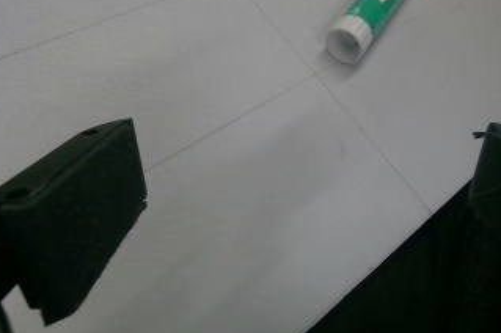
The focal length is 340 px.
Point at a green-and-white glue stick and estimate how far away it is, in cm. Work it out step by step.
Location: (349, 36)
Opposite edges: (354, 2), (384, 23)
Size in pixels = sqrt((384 - 354)^2 + (23 - 2)^2) = 37 px
Physical size: about 2.2 cm
Depth = focal length * physical size / size in pixels = 340 * 2.2 / 37 = 20.2 cm
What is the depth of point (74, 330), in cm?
13.8
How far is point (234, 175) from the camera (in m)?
0.18
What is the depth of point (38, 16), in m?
0.19
